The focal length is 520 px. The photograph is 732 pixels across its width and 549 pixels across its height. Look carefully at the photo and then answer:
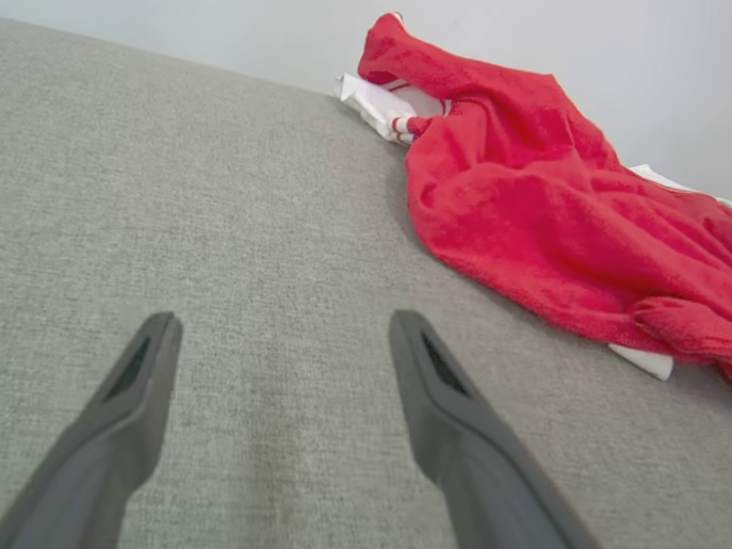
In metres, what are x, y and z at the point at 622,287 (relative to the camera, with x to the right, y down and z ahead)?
(0.103, 0.005, 0.237)

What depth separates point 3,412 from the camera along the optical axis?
4.75 inches

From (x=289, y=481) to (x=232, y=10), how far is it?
47.7 centimetres

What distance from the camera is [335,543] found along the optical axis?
0.14 metres

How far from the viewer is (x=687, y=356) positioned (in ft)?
0.79

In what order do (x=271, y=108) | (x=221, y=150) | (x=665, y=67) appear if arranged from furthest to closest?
(x=665, y=67)
(x=271, y=108)
(x=221, y=150)

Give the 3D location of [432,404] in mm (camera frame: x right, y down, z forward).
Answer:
(9, 19, 82)

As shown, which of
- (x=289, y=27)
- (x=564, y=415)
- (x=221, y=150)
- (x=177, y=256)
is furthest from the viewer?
(x=289, y=27)

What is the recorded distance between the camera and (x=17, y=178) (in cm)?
17.6

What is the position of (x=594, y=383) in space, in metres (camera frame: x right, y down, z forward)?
(0.084, 0.041, 0.217)

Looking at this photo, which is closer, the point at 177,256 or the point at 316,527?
the point at 316,527

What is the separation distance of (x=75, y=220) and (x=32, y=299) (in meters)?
0.04

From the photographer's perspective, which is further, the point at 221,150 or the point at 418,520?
the point at 221,150

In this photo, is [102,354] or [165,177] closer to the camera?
[102,354]

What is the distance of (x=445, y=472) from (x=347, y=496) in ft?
0.24

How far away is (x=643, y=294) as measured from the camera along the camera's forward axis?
0.773 feet

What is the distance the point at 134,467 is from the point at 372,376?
0.11 m

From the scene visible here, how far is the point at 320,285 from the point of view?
7.65 inches

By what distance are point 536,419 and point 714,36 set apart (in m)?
0.61

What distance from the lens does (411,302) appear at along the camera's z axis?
0.21 meters

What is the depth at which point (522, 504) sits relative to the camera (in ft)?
0.23

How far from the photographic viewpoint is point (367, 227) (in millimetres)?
233

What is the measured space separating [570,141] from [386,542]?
0.831 ft
